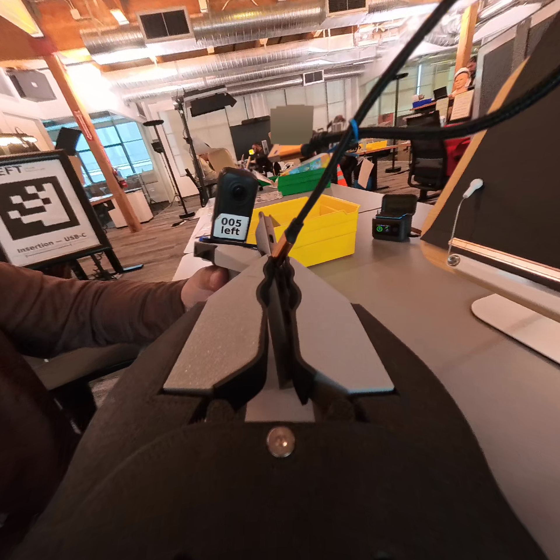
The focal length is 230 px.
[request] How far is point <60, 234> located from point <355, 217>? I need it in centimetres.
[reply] Somewhere around 79.4 cm.
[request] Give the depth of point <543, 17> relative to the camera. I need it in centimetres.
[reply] Looks like 48.0 cm.
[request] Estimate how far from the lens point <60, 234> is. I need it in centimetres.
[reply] The depth is 66.4 cm.
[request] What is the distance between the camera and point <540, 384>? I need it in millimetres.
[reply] 212 mm from the camera.
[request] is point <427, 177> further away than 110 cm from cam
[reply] Yep
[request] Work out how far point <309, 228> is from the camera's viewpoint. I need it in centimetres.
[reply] It's about 44.2 cm away.
